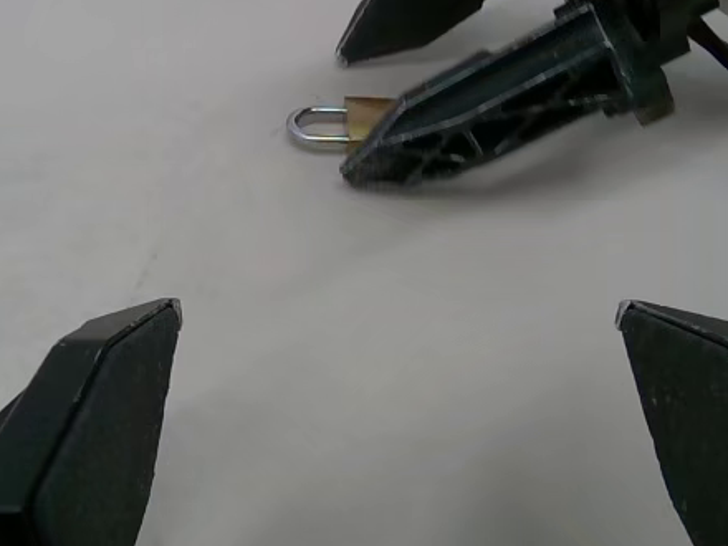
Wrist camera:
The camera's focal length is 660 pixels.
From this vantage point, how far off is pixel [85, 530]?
65 mm

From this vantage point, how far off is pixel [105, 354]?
73 mm

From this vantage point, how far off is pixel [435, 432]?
130 mm

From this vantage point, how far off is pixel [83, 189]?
177 mm

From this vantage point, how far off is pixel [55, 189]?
176 mm

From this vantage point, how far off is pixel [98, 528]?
68 mm

